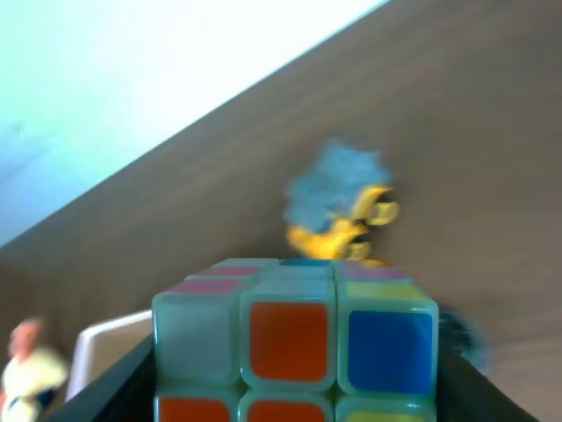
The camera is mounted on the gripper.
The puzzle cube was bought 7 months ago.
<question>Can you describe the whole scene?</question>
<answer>A puzzle cube with pale edges and coloured stickers fills the bottom centre of the view, with dark gripper fingers on either side. Behind it, out of focus on a brown surface, are a fuzzy blue and yellow object, a pale-edged item and a small figure-like object at the left. A bright, pale area fills the upper left corner.</answer>
<question>Hey, which is nearer the camera, point (163, 300) or point (57, 25)? Reply in plain English.</question>
<answer>point (163, 300)</answer>
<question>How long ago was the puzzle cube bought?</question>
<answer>7 months ago</answer>
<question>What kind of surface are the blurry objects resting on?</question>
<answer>They are on a brown, table-like surface.</answer>
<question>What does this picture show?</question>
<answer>A puzzle cube with coloured stickers is seen close up between dark gripper fingers, above a brown surface with a few blurry objects on it.</answer>
